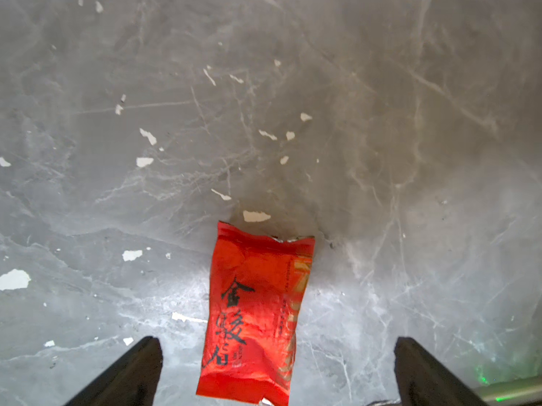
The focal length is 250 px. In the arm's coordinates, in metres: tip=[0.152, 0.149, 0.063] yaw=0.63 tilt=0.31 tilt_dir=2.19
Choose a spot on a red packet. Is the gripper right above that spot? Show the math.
Red packet: pixel (260, 270)
Where the gripper would land: (274, 300)
Offset right in the image ≈ -0.008 m
Offset up in the image ≈ 0.014 m
Image right, in the arm's axes = (cos(yaw), sin(yaw)) = (cos(0.63), sin(0.63)) = (0.808, 0.589)
Image up, in the arm's axes = (-sin(yaw), cos(yaw)) = (-0.589, 0.808)
Move = offset right · image right + offset up · image up = -0.008 · (0.808, 0.589) + 0.014 · (-0.589, 0.808) = (-0.015, 0.007) m
New position = tip + move = (0.152, 0.149) + (-0.015, 0.007) = (0.137, 0.156) m
Length of the move = √((-0.015)² + 0.007²) = 0.017 m
Lined up (within 0.02 m)? 0.017 < 0.02, so yes
